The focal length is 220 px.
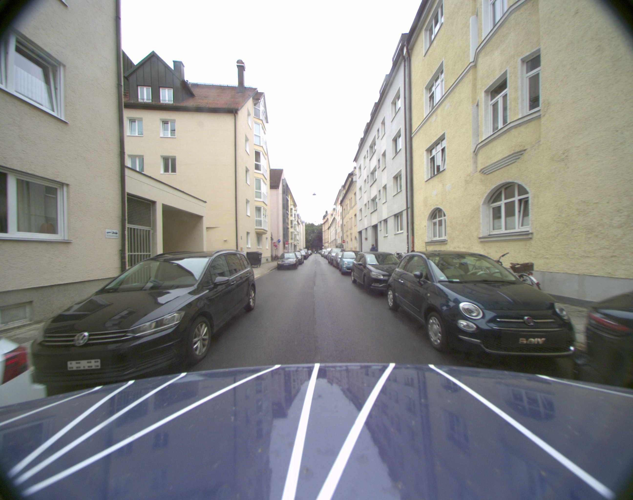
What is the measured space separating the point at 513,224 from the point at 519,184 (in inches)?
47.8

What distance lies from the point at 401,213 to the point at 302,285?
8.69 meters

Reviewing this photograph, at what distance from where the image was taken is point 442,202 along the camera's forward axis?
1008 cm

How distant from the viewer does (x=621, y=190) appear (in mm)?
4206

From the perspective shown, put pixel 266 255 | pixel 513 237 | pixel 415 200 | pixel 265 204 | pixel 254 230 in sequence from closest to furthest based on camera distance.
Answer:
pixel 513 237, pixel 415 200, pixel 254 230, pixel 265 204, pixel 266 255

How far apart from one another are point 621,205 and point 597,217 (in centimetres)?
39

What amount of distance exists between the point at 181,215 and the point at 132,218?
11.8ft

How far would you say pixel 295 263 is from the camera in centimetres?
1869

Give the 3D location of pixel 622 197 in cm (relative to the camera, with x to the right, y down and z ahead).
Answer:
(572, -102, 417)

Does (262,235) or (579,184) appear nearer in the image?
(579,184)

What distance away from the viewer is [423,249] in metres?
12.1

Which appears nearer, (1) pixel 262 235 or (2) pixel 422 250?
(2) pixel 422 250

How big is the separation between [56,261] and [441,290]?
791cm

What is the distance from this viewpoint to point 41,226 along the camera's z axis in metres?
5.11

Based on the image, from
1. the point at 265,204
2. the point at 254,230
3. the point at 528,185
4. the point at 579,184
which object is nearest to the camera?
the point at 579,184

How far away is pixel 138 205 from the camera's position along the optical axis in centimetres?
774

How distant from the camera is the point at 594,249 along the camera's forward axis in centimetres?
460

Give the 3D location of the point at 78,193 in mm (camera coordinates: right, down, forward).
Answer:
(-5838, -1438, 5427)

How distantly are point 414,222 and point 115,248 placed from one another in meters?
13.4

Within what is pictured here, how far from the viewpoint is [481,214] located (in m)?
7.77

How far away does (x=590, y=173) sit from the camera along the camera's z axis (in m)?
4.66

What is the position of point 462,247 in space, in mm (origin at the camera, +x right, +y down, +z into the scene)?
(5736, -205, 8813)

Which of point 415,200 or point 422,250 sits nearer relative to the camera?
point 422,250
